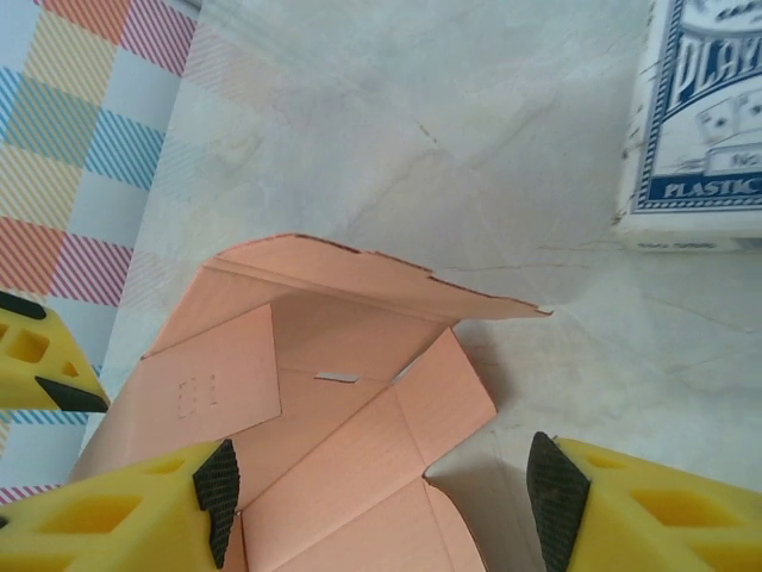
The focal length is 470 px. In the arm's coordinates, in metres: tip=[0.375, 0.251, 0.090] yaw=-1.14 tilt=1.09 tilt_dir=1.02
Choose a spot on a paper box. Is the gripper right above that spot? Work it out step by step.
Paper box: pixel (311, 350)
Spot straight below the gripper: (568, 464)
Offset right in the image ≈ -0.062 m
Offset up in the image ≈ 0.038 m
Image right, in the arm's axes = (cos(yaw), sin(yaw)) = (cos(-1.14), sin(-1.14)) = (0.418, -0.909)
Image up, in the arm's axes = (-sin(yaw), cos(yaw)) = (0.909, 0.418)
Move = offset right × image right + offset up × image up = -0.062 × (0.418, -0.909) + 0.038 × (0.909, 0.418) = (0.009, 0.072) m
Goal = tip + move = (0.375, 0.251) + (0.009, 0.072) = (0.384, 0.323) m
Length of the move = √(0.009² + 0.072²) = 0.073 m
Lined up (within 0.02 m)? 0.073 ≥ 0.02, so no
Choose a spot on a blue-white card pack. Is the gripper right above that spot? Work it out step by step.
Blue-white card pack: pixel (692, 179)
Spot straight below the gripper: (568, 464)
Offset right in the image ≈ 0.054 m
Offset up in the image ≈ 0.067 m
Image right, in the arm's axes = (cos(yaw), sin(yaw)) = (cos(-1.14), sin(-1.14)) = (0.418, -0.909)
Image up, in the arm's axes = (-sin(yaw), cos(yaw)) = (0.909, 0.418)
Move = offset right × image right + offset up × image up = 0.054 × (0.418, -0.909) + 0.067 × (0.909, 0.418) = (0.083, -0.021) m
Goal = tip + move = (0.375, 0.251) + (0.083, -0.021) = (0.458, 0.230) m
Length of the move = √(0.083² + (-0.021)²) = 0.086 m
Lined up (within 0.02 m)? 0.086 ≥ 0.02, so no
